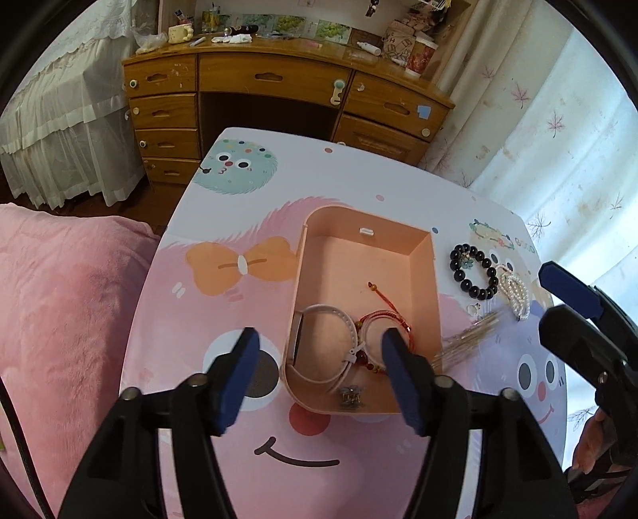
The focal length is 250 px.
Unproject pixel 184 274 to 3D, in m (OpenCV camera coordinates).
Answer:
(-0.128, 0.003, 0.212)

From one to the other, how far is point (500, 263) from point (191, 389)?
43.8 cm

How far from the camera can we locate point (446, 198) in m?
0.368

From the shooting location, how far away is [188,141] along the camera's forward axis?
0.782 metres

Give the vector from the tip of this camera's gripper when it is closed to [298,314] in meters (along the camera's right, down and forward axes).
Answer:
(-0.015, 0.000, 0.064)

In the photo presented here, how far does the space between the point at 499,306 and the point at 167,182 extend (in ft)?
4.233

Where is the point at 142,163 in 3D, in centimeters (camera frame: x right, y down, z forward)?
(-88.9, -54.6, 91.9)

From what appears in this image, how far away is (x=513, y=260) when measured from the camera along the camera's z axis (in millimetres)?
345

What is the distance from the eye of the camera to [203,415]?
0.061 meters

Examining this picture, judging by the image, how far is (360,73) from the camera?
0.547m

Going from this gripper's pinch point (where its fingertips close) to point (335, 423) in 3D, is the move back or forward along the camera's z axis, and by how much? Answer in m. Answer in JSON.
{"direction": "forward", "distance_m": 0.048}

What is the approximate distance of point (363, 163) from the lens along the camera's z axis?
353mm

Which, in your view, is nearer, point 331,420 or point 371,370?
point 331,420

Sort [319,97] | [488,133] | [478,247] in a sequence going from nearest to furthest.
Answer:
[478,247] → [488,133] → [319,97]

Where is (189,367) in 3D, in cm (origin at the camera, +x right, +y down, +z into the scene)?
(-10.7, 8.1, 17.5)

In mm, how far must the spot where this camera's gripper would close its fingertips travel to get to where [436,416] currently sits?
80

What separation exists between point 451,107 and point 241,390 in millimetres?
894

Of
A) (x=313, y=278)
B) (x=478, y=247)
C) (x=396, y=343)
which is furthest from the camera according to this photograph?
(x=478, y=247)

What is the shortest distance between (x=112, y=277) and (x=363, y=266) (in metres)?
0.433

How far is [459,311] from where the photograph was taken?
0.260 metres

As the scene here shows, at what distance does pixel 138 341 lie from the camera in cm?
17.1

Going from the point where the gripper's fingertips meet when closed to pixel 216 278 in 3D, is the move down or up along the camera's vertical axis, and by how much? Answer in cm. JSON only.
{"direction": "up", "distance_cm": 2.8}

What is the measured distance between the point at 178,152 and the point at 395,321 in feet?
3.416

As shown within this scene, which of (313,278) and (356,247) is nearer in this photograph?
(313,278)

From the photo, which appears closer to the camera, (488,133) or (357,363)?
(357,363)

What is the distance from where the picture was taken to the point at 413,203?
0.334 meters

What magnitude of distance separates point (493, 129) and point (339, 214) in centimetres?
57.9
